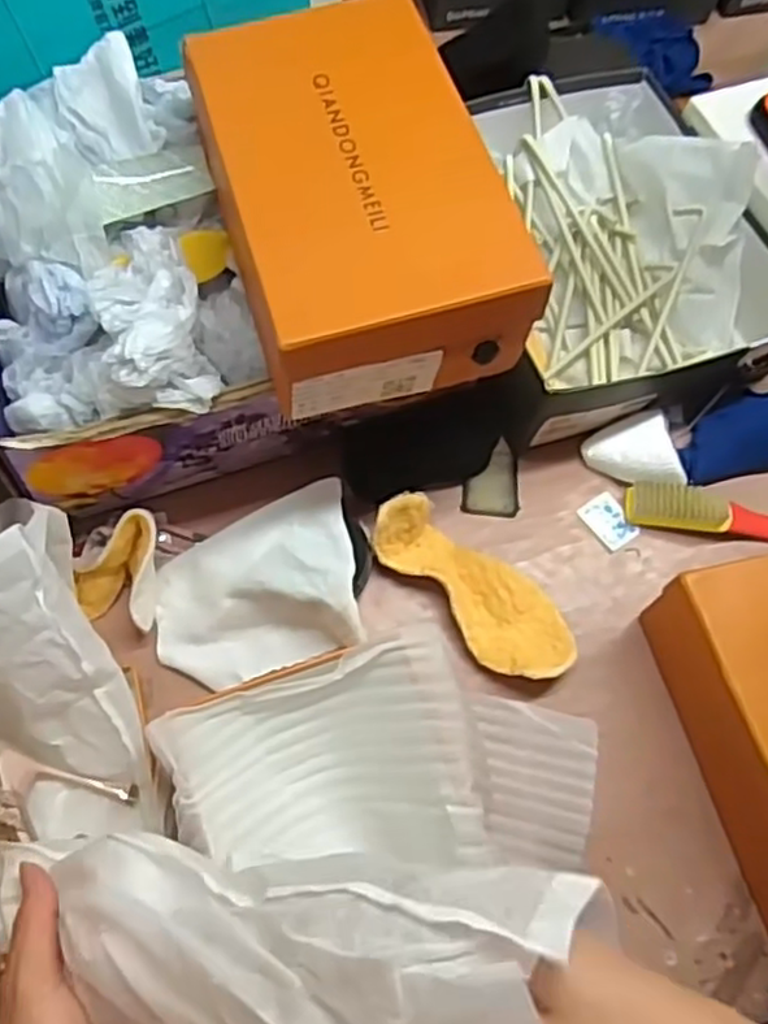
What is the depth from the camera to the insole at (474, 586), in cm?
64.1
